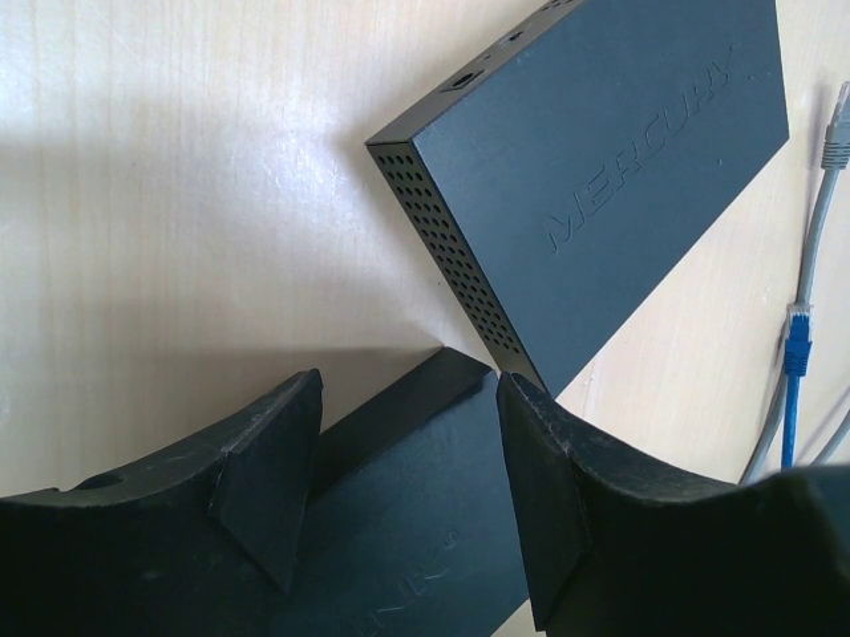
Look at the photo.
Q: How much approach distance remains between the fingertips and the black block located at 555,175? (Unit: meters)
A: Roughly 0.046 metres.
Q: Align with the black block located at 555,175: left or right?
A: Should be right.
